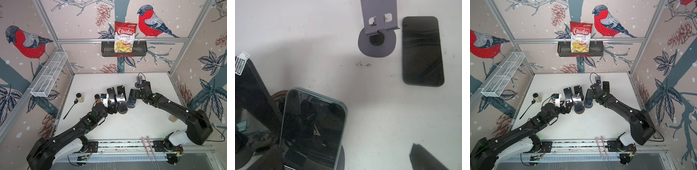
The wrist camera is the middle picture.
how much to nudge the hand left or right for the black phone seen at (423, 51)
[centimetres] 15.5 right
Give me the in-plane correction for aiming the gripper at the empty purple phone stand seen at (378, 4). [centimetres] 5.4 right / 8.7 up
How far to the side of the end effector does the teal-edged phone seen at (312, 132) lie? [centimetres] 3.7 left
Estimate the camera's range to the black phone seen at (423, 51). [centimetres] 26.7
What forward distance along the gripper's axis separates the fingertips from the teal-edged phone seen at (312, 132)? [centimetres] 4.1
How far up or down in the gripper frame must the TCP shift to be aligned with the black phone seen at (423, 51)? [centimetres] 0.8 up
